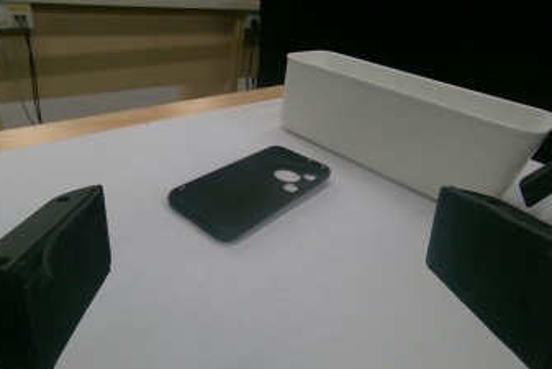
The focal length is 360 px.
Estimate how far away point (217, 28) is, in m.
1.728
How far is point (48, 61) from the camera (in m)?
1.350
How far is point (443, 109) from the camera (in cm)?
32.8
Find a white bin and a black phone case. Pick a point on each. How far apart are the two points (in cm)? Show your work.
White bin: at (436, 135), depth ~ 34.1 cm
Black phone case: at (230, 200), depth ~ 32.5 cm
Gap across the image ~ 20.9 cm
Depth gap = 34.1 - 32.5 = 1.6 cm
Total distance = sqrt(gap across the image**2 + depth gap**2) = sqrt(20.9**2 + 1.6**2) = 21.0 cm
